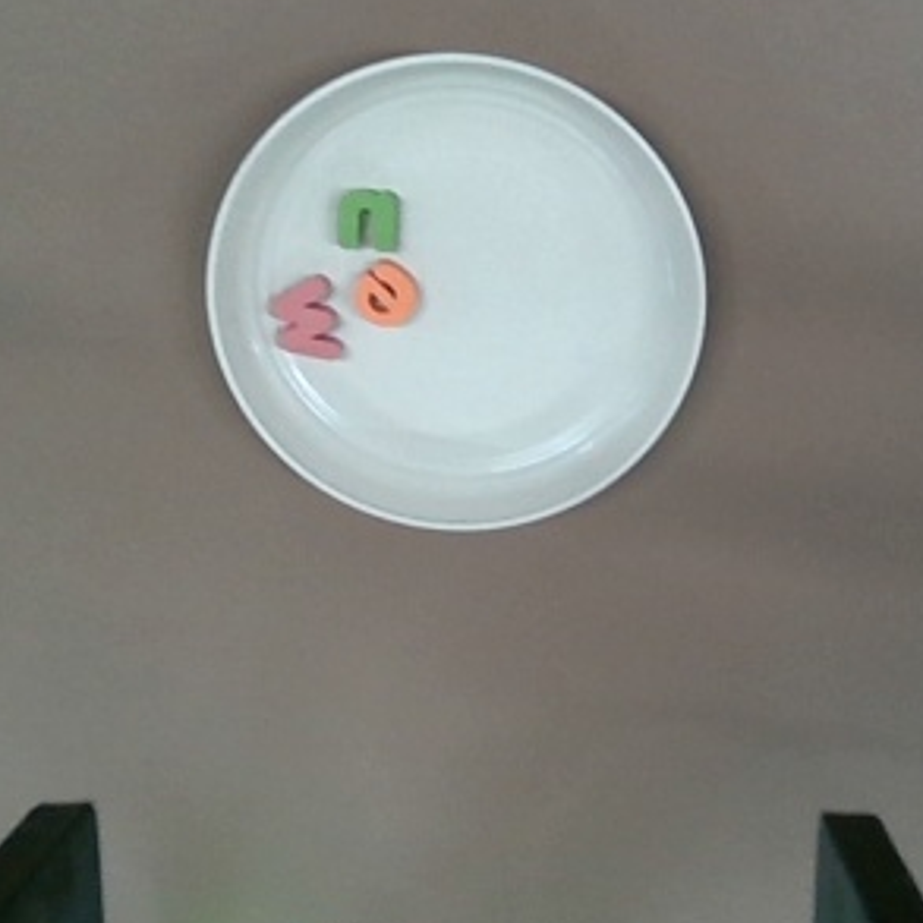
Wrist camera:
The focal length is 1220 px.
Determine whether the beige plate is narrower than 9 cm.
=> no
i need the depth for the beige plate
=> Roughly 50.5 cm.
